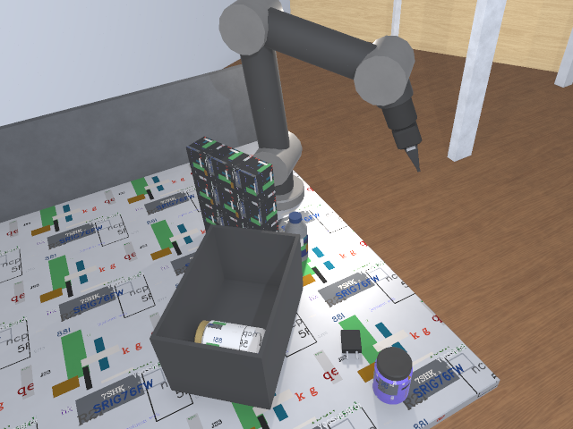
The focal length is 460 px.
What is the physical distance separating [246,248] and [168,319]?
25.1 cm

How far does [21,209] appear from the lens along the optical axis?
4.405ft

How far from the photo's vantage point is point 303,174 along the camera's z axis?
2.67 m

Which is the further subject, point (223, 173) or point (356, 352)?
point (223, 173)

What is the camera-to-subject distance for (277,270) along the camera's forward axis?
3.430 ft

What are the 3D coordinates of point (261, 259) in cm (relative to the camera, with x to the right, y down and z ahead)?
(-5.5, 10.1, 103.5)

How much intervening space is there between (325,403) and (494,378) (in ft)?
1.07

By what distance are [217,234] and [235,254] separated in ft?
0.22

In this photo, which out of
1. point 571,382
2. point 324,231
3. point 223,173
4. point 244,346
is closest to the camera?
point 244,346

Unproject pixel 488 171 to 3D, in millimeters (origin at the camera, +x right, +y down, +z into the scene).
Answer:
(1131, -243, 2588)

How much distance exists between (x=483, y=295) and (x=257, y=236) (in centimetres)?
132.2

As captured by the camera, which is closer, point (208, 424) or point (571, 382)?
point (208, 424)

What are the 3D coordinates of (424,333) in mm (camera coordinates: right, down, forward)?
(288, 249, 961)

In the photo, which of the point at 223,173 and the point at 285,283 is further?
the point at 223,173

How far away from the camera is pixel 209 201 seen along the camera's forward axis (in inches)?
44.05

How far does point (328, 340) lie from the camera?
3.158ft

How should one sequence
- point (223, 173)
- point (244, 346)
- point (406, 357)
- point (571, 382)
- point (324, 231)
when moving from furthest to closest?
point (571, 382) → point (324, 231) → point (223, 173) → point (244, 346) → point (406, 357)

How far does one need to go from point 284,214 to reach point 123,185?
536 mm

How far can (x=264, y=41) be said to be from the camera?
100.2cm

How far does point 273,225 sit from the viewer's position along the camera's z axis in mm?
1072

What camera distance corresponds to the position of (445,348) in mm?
933

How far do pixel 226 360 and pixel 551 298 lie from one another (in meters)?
1.63

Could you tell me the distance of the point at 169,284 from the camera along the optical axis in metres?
1.11
